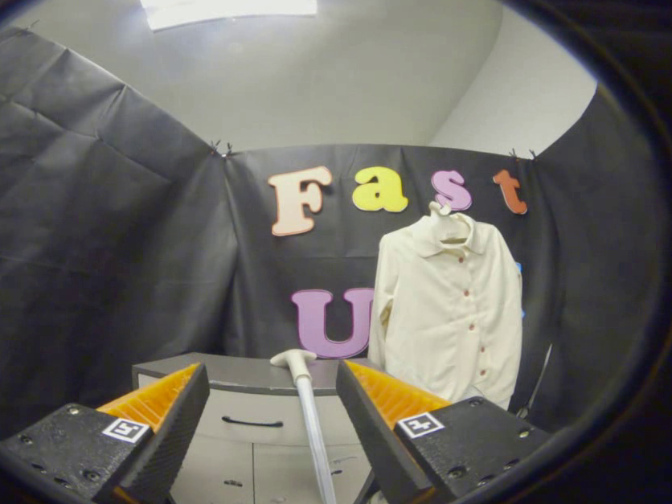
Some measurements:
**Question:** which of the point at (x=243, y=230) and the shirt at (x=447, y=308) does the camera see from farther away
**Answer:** The point at (x=243, y=230).

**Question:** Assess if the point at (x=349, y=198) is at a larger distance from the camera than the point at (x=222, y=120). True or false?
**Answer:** False.

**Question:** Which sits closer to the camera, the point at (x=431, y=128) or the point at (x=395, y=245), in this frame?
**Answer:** The point at (x=395, y=245).

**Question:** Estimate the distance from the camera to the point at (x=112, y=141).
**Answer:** Around 17.4 inches.

